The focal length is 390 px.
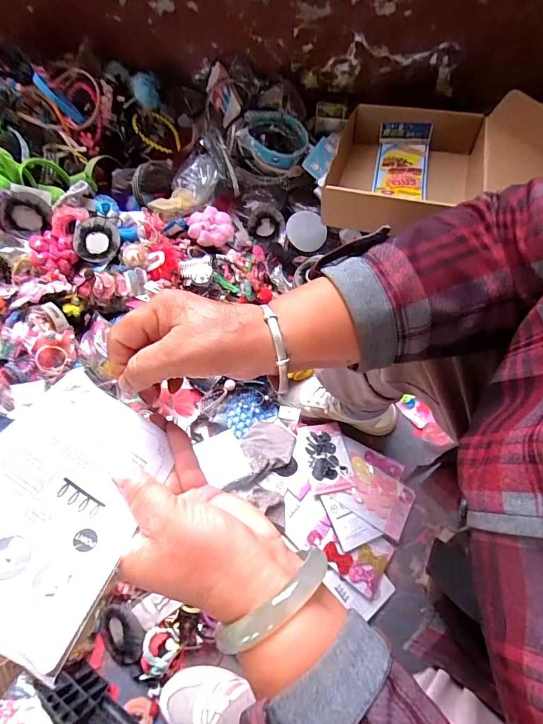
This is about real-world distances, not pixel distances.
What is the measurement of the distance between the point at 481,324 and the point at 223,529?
22.9 centimetres

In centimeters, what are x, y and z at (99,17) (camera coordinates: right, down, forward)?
(-48.0, -96.1, 109.8)

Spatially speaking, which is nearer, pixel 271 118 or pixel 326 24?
pixel 271 118

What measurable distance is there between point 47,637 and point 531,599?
0.806 ft

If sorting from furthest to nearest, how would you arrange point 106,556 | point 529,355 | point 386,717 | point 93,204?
point 93,204, point 529,355, point 106,556, point 386,717

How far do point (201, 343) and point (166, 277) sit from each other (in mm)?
652

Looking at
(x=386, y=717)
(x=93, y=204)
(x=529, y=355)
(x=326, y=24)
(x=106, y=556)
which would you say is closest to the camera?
(x=386, y=717)

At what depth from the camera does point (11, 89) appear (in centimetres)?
86.4

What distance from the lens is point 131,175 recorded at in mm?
994

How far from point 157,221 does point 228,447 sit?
570 mm

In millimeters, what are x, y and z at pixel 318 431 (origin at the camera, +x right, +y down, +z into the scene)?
(91, 135, 756)

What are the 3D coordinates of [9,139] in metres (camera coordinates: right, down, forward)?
(-0.576, -0.490, 0.863)

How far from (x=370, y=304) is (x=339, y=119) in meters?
0.95

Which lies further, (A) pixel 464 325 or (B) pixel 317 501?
(B) pixel 317 501

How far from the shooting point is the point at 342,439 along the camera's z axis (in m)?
0.76

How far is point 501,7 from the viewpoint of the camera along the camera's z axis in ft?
2.97

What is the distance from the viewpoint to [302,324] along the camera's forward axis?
0.846 ft

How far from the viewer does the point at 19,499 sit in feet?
0.69

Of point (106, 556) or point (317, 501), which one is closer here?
point (106, 556)

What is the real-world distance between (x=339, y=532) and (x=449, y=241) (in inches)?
21.74

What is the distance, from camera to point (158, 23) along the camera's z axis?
3.514 ft

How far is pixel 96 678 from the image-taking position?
625 mm

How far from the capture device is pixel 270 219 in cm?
98.3
